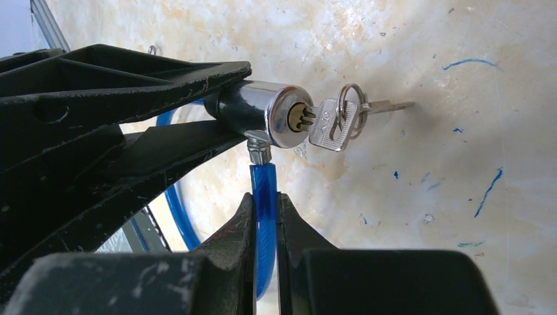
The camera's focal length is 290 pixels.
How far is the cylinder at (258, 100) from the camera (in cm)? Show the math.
True size ≈ 2.3 cm
Edge pixels: (252, 137), (262, 81)
Size in pixels = √((262 - 252)² + (137 - 81)²) = 57 px
Depth = focal length · true size / size in pixels = 290 · 2.3 / 57 = 11.7 cm
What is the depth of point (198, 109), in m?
0.256
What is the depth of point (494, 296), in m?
0.126
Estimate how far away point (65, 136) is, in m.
0.094
